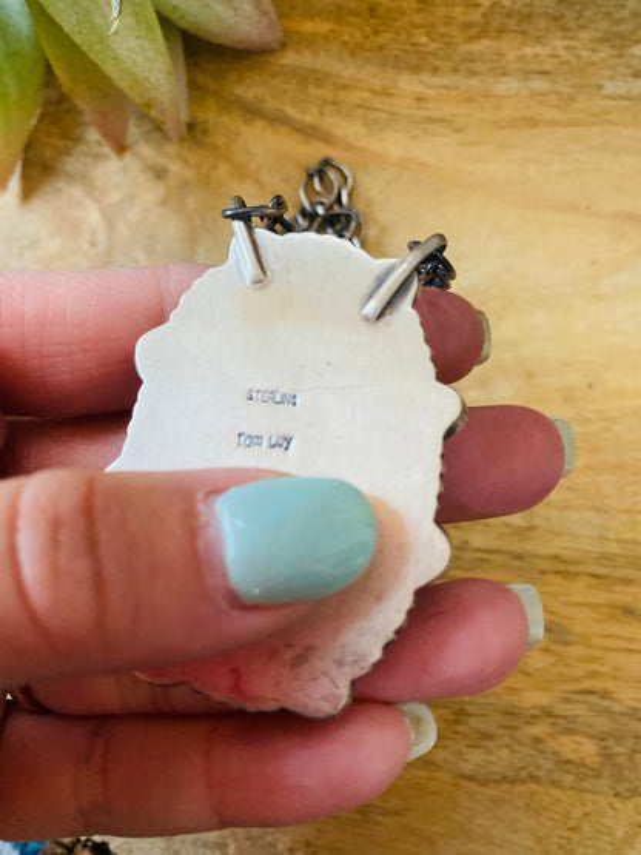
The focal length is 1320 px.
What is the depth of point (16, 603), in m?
0.131
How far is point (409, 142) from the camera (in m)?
0.202
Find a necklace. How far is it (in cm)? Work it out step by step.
Position in the image: (308, 413)
Endpoints: (308, 173), (322, 714)
Span in pixels = √((322 - 308)² + (714 - 173)²) = 541 px
Actual span ≈ 6.1 cm
Depth = focal length × actual span / span in pixels = 1320 × 6.1 / 541 = 14.9 cm
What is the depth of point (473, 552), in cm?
18.3
